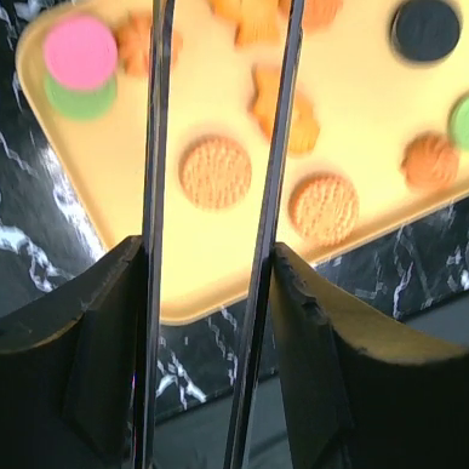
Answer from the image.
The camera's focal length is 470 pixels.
After a horizontal flip of the picture, would the black round cookie at x=425, y=26 sit further to the right or left than the orange cookie at x=216, y=171?
Answer:
Left.
If the orange cookie at x=216, y=171 were moved halfway toward the black round cookie at x=425, y=26, would it then be right of the black round cookie at x=425, y=26 in the camera's view?
Answer:
No.
Suppose you tipped the photo onto its side so its top edge faced right. Which of the black round cookie at x=425, y=26 or the orange cookie at x=216, y=171 would sit nearer the right edge?
Answer:
The black round cookie.
For someone looking through this camera's viewfinder, is the tray at x=375, y=99 on their right or left?
Answer:
Right.
